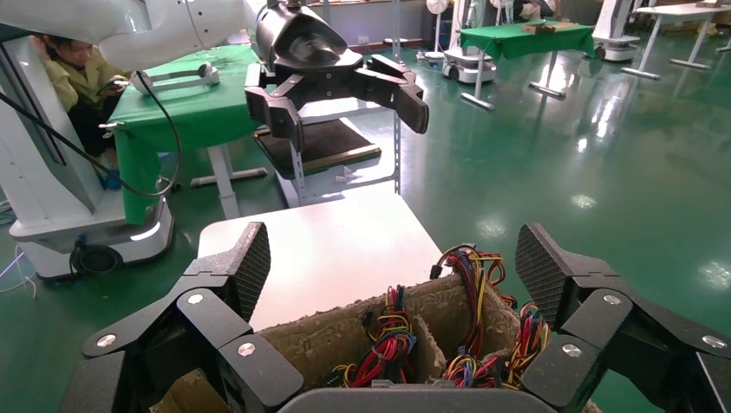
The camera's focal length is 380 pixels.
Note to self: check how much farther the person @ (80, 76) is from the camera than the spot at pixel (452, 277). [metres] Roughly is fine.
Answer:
The range offset of the person @ (80, 76) beyond the spot at pixel (452, 277) is 1.2 metres.
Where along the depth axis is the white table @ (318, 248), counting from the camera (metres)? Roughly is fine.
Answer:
From the viewpoint of this photo, the white table @ (318, 248) is 0.9 metres away.
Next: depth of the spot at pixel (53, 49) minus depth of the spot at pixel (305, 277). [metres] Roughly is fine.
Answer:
Along the optical axis, the spot at pixel (53, 49) is offset behind the spot at pixel (305, 277) by 0.7 metres.
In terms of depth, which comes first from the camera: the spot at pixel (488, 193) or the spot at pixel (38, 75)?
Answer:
Checking the spot at pixel (488, 193) against the spot at pixel (38, 75), the one with less depth is the spot at pixel (38, 75).
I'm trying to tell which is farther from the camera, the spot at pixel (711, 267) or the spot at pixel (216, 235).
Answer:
Out of the spot at pixel (711, 267) and the spot at pixel (216, 235), the one further from the camera is the spot at pixel (711, 267).
